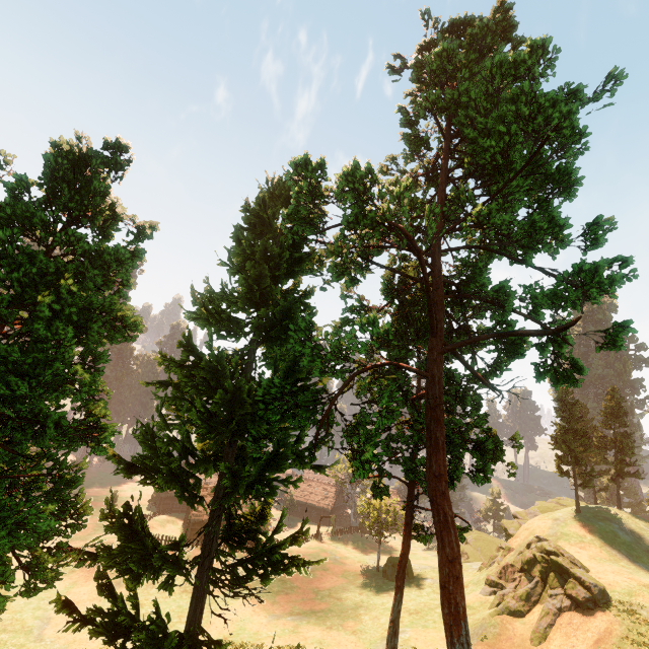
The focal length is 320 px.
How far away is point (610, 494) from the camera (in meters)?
68.7

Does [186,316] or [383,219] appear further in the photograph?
[186,316]

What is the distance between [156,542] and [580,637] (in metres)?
30.8

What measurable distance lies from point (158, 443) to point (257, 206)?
1316 centimetres

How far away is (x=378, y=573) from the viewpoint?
146 ft

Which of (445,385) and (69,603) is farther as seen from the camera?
(445,385)

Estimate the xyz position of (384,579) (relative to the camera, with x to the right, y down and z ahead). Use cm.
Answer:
(792, 3348, 4259)

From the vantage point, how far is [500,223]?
46.0ft

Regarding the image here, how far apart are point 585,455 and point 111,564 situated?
210ft

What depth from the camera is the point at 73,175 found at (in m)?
9.66

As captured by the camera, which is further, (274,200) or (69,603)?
(274,200)

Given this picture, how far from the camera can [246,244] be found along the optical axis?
17.7 metres

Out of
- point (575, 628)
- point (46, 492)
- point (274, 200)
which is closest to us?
point (46, 492)

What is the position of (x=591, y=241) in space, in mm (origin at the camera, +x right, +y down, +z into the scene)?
(11438, -3538, 13891)

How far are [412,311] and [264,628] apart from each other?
108 ft

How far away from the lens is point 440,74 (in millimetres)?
17094

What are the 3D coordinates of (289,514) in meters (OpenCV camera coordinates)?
(-7.81, 42.44, 72.44)

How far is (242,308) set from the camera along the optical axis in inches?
716

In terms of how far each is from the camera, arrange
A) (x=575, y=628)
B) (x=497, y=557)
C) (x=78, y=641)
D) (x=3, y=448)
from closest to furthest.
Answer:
(x=3, y=448), (x=575, y=628), (x=78, y=641), (x=497, y=557)

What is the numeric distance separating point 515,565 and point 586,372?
108 ft

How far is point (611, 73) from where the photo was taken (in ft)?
37.9

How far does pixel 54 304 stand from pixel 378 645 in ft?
123

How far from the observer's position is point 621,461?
43500 millimetres
